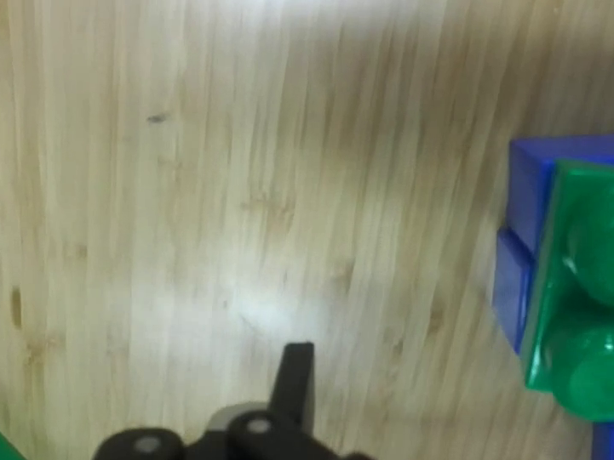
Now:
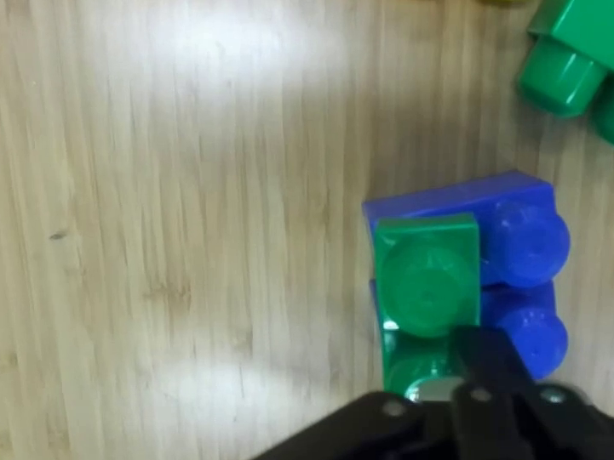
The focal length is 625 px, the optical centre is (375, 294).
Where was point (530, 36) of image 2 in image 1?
out of view
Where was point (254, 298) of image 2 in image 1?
[363, 228]
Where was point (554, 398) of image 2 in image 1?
on the gripper
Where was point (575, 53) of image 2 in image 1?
out of view
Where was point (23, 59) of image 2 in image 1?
out of view
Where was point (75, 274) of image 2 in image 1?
[168, 167]
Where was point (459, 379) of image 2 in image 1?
moved
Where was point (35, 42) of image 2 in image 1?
out of view
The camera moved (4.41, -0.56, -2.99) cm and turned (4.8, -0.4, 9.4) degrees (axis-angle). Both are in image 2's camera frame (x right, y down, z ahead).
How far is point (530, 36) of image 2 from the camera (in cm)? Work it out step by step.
Match in image 1: out of view, so can't triangulate
Depth ~ 22.9 cm
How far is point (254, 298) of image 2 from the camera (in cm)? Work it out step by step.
Match in image 1: (363, 228)
Lens distortion: small
Corrected for the turn = (363, 228) rotated by (-4.8, 0.4, -9.4) degrees = (361, 283)
Shift in x = 361 - 254 = 107 px
Pixels from centre = 361 - 375 = -14 px
Depth = (focal length * move right - pixels from centre * move ahead) / shift = (625 * 4.41 - (-14) * (-2.99)) / 107 = (2756.25 - 41.86) / 107 = 2714.39 / 107 = 25.4 cm
